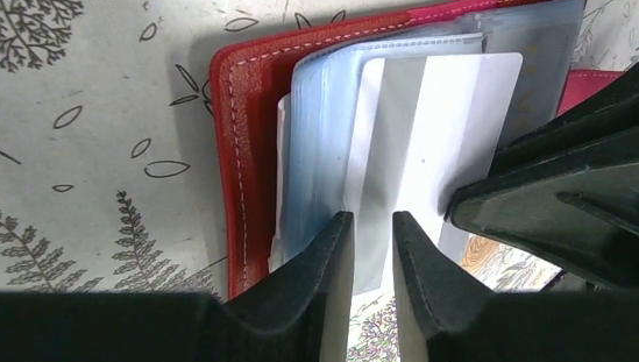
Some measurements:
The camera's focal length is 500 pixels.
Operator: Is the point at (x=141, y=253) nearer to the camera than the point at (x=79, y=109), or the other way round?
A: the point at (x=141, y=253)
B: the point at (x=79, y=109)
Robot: B
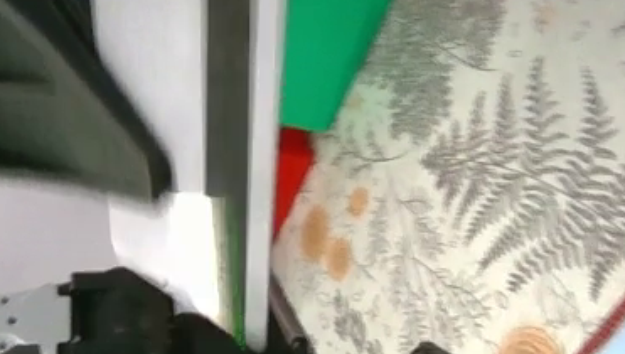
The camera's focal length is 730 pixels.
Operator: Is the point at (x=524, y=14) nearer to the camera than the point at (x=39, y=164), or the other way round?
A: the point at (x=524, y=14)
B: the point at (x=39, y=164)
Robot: B
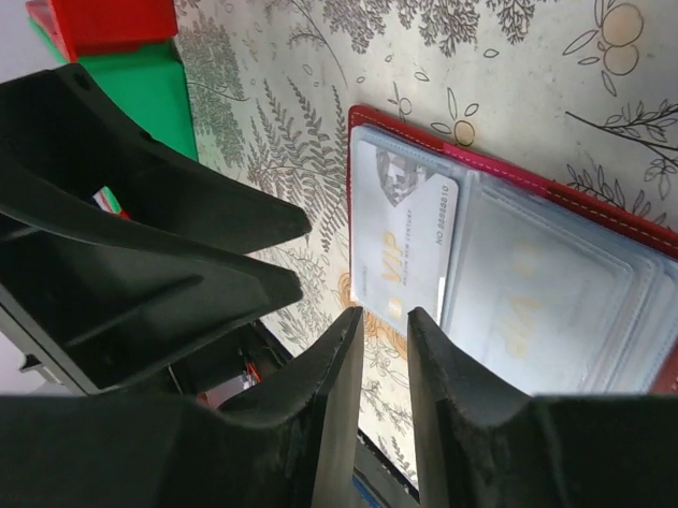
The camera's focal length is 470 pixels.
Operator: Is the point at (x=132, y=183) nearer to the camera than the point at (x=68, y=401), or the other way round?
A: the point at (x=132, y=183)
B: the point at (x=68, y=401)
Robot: B
